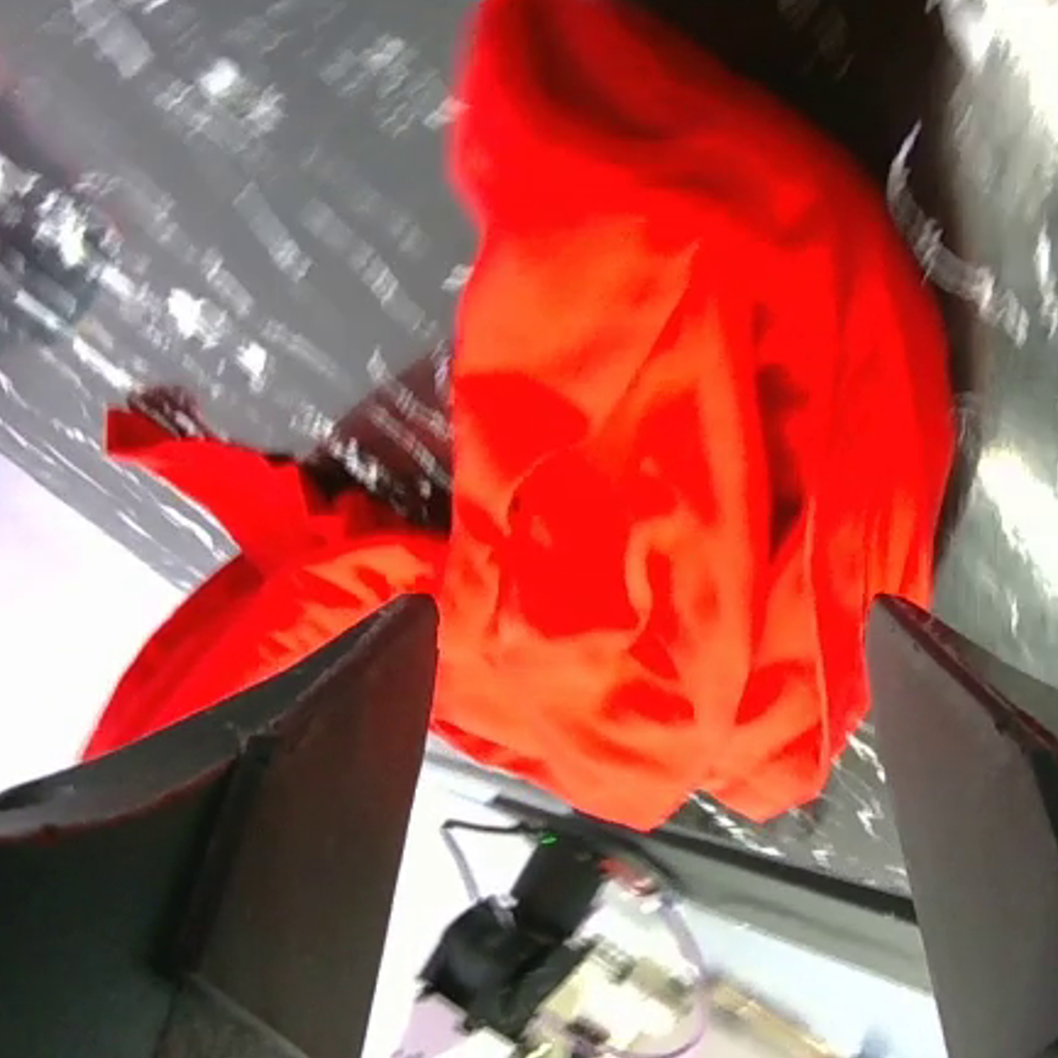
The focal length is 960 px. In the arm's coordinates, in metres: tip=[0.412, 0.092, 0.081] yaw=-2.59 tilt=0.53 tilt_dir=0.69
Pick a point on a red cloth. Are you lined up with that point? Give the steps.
Red cloth: at (702, 401)
Spot straight below the gripper: (795, 387)
Gap right in the image ≈ -0.019 m
Gap up in the image ≈ -0.013 m
Image right, in the arm's axes = (cos(yaw), sin(yaw)) = (cos(-2.59), sin(-2.59)) = (-0.852, -0.524)
Image up, in the arm's axes = (-sin(yaw), cos(yaw)) = (0.524, -0.852)
Move = gap right · image right + gap up · image up = -0.019 · (-0.852, -0.524) + (-0.013) · (0.524, -0.852) = (0.009, 0.021) m
Target = tip + move = (0.412, 0.092) + (0.009, 0.021) = (0.421, 0.113) m
Distance to move = √(0.009² + 0.021²) = 0.023 m
Lined up (within 0.02 m)? 0.023 ≥ 0.02, so no
